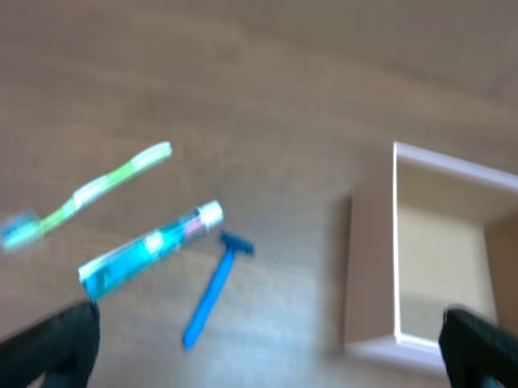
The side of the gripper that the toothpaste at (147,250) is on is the left.
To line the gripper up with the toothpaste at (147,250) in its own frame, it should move 4.7 inches to the left and 4.9 inches down.
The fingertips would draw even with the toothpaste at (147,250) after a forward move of 8.2 inches.
